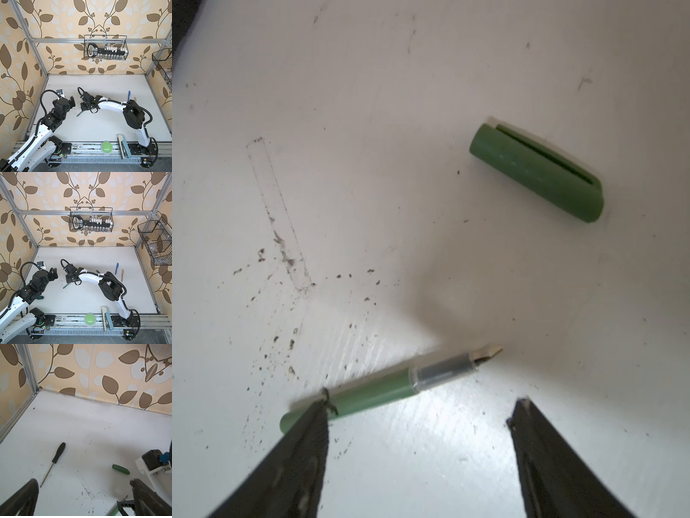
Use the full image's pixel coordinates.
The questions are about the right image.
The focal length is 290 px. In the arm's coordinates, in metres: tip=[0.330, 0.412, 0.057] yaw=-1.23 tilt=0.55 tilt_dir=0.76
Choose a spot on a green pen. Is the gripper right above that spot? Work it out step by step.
Green pen: pixel (373, 394)
Going straight down, the gripper lands at: (440, 369)
Error right in the picture ≈ -0.032 m
Error up in the picture ≈ -0.013 m
Picture right, in the arm's axes = (cos(yaw), sin(yaw)) = (cos(-1.23), sin(-1.23)) = (0.334, -0.942)
Picture up, in the arm's axes = (-sin(yaw), cos(yaw)) = (0.942, 0.334)
Move = error right · picture right + error up · picture up = -0.032 · (0.334, -0.942) + (-0.013) · (0.942, 0.334) = (-0.023, 0.026) m
New position = tip + move = (0.330, 0.412) + (-0.023, 0.026) = (0.307, 0.438) m
Distance to move = √((-0.023)² + 0.026²) = 0.035 m
Lined up (within 0.02 m)? 0.035 ≥ 0.02, so no
